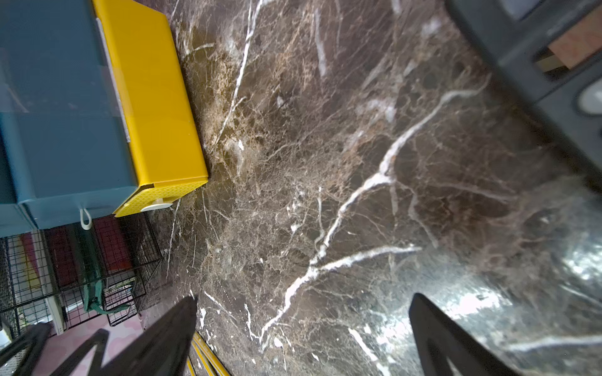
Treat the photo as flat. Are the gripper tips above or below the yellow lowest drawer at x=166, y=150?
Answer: Below.
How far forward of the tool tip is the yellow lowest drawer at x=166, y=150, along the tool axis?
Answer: About 170 mm.
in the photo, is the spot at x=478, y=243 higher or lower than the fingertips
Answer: Higher.
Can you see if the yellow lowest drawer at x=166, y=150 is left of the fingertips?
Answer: Yes.
